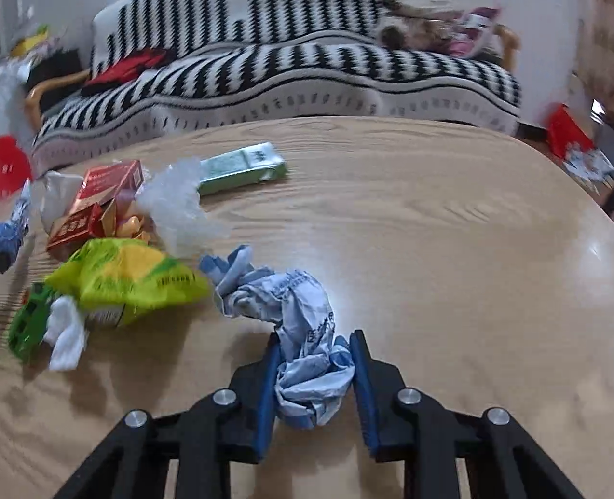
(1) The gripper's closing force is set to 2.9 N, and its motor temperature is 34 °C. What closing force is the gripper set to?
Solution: The gripper's closing force is set to 2.9 N.
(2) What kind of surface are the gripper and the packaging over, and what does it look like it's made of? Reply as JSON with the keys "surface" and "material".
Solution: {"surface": "table", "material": "light wood or wood-effect"}
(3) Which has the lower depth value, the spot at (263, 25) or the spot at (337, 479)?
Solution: spot at (337, 479)
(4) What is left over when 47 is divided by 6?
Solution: The remainder is 5.
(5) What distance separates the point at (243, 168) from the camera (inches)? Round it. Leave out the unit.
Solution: 10
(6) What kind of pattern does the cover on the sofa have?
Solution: Black-and-white zigzag stripes
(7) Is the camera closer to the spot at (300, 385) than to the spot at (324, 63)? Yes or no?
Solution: Yes.
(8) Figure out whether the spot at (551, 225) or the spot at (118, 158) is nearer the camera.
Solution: spot at (551, 225)
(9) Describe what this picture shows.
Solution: A black gripper is closing around a crumpled piece of pale blue paper or wrapping on a table, with assorted packaging to the left and a sofa behind.
